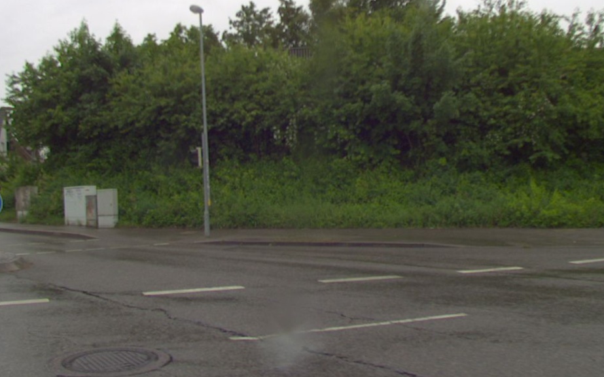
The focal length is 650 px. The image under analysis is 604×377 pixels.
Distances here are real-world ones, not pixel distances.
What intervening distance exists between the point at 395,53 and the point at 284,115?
4.84 metres

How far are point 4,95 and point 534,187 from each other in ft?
87.1

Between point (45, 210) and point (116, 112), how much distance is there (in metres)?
5.27

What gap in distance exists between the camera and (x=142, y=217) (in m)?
24.6

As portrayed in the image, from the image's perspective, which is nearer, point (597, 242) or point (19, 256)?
point (19, 256)

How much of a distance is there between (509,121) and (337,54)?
7356 millimetres

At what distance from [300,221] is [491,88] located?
31.0 feet

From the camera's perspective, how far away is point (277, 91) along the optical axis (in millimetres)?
26977

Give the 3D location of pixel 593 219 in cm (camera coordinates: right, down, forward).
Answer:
(925, 96, 2128)

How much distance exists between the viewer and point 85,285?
410 inches

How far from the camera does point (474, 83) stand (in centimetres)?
2582

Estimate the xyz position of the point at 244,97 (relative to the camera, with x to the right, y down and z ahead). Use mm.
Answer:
(-2468, -3749, 27620)

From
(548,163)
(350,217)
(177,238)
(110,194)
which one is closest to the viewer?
(177,238)

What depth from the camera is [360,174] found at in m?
25.7

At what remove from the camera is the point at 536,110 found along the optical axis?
81.4 ft

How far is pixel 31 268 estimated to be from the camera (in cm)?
1267

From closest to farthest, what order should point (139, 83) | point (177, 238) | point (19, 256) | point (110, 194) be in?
point (19, 256) → point (177, 238) → point (110, 194) → point (139, 83)

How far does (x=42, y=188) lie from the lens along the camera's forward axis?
101ft

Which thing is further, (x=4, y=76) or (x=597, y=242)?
(x=4, y=76)

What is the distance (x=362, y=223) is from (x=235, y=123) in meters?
7.69

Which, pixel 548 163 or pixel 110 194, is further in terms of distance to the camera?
pixel 548 163

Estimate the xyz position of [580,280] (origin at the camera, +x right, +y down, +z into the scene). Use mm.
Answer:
(4557, 1471, 11024)

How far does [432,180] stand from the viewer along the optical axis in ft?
80.9
